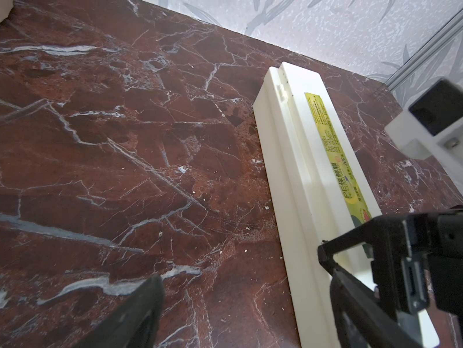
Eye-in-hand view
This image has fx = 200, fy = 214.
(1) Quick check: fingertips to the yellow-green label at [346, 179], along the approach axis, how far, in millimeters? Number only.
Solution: 136
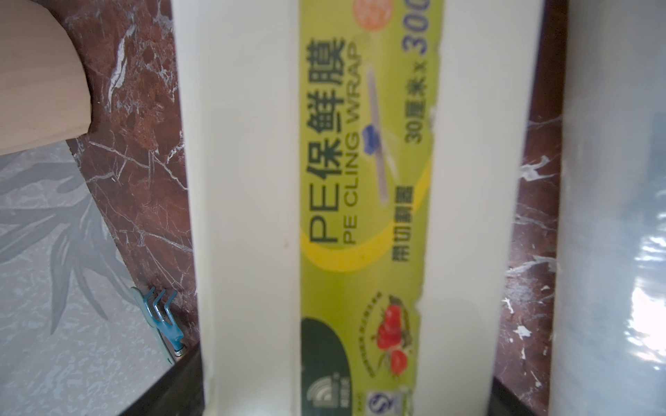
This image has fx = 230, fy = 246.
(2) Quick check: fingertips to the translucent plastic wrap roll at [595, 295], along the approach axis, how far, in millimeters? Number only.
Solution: 50
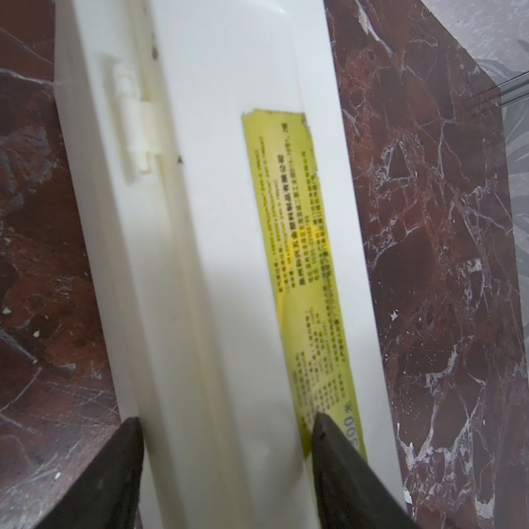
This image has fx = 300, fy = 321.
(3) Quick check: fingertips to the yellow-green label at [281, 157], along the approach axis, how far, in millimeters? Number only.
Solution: 39
